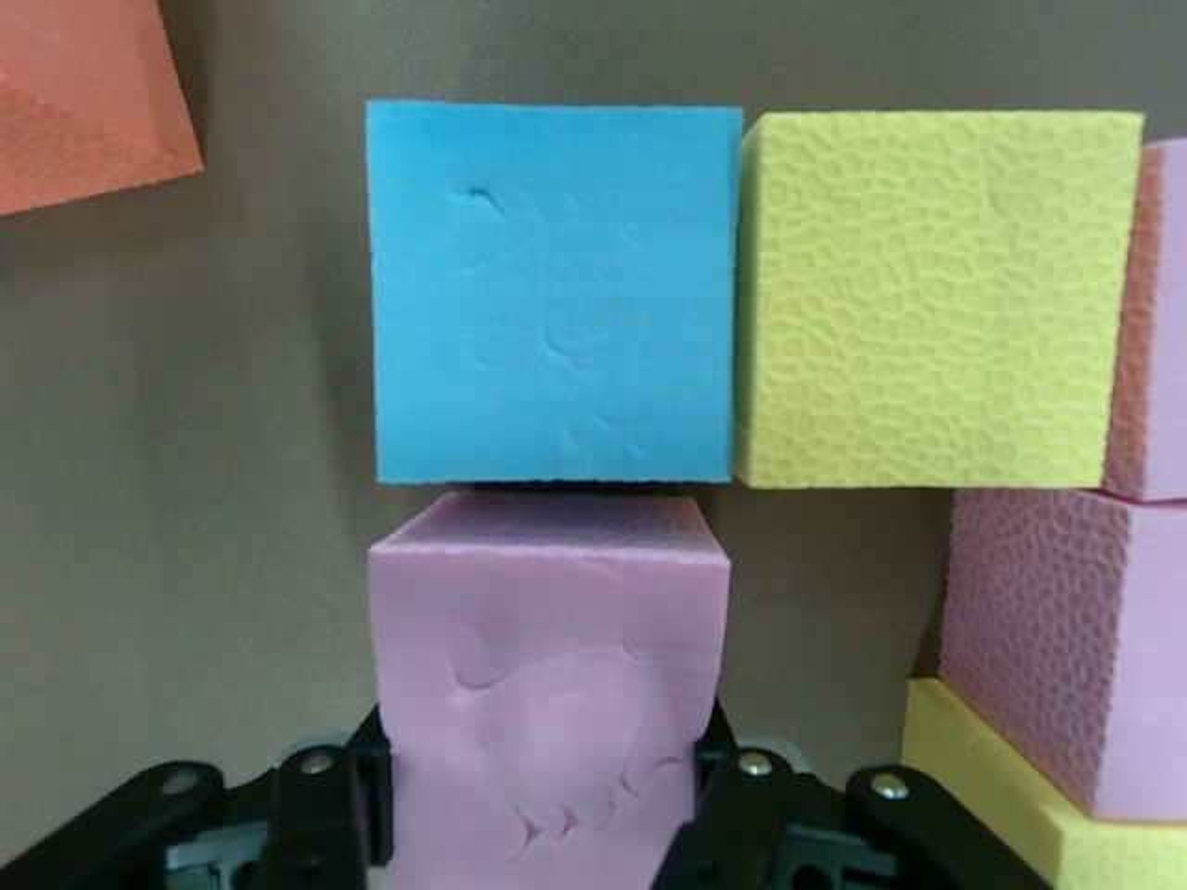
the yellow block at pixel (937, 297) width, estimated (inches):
2.4
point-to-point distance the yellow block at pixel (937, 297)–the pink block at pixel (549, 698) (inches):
3.5
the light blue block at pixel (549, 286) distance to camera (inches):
4.4
